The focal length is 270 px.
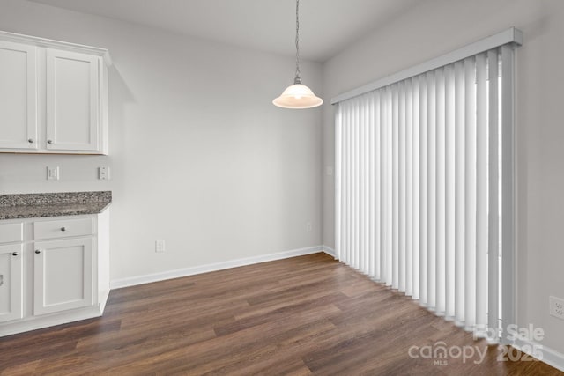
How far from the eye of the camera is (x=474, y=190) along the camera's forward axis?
6.91ft

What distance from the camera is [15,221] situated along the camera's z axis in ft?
6.72

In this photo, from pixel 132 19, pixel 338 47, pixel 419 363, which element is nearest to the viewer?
pixel 419 363

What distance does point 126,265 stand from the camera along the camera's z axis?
9.66ft

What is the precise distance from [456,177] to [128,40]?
345 centimetres

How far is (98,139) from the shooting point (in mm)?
2527

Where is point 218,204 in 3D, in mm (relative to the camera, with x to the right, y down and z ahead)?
(-786, 209, 3393)

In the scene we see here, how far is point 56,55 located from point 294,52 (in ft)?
8.40

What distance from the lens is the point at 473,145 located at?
2.11 meters

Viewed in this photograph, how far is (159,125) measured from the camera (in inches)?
120

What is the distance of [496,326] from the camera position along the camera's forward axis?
6.42ft

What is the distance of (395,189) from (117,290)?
3.07m

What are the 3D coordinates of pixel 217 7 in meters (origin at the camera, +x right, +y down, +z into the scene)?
(-0.63, -1.75, 2.63)

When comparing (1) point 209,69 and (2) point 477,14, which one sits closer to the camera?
(2) point 477,14

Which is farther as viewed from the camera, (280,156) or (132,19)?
(280,156)

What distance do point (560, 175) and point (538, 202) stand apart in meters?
0.20

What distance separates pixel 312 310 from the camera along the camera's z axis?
240 centimetres

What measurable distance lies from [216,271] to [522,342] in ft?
9.39

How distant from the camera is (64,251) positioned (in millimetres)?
2184

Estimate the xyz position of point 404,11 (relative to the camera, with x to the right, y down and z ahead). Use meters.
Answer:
(1.21, -1.73, 2.67)

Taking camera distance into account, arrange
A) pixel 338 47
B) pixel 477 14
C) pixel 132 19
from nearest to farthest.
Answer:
pixel 477 14 → pixel 132 19 → pixel 338 47

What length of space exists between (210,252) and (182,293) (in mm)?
667

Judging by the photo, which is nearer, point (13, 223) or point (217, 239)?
point (13, 223)
